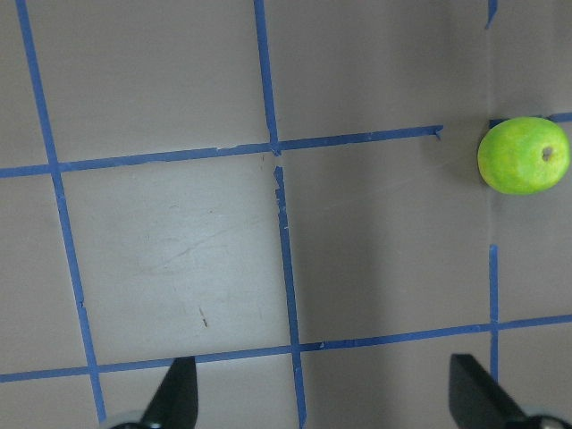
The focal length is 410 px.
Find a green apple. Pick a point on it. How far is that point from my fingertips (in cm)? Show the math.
Where the fingertips would meet: pixel (320, 364), depth ≈ 16.0 cm
Green apple: pixel (523, 156), depth ≈ 40.0 cm
Forward = object depth − fingertip depth = 40.0 − 16.0 = 24.0 cm
Right of the fingertips ≈ 21.4 cm
Down from the fingertips ≈ -11.5 cm
Total distance = √(forward² + right² + down²) = √(24.0² + 21.4² + (-11.5)²) = 34.1 cm
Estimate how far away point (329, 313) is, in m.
0.488
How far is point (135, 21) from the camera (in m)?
0.422
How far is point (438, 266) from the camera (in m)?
0.482
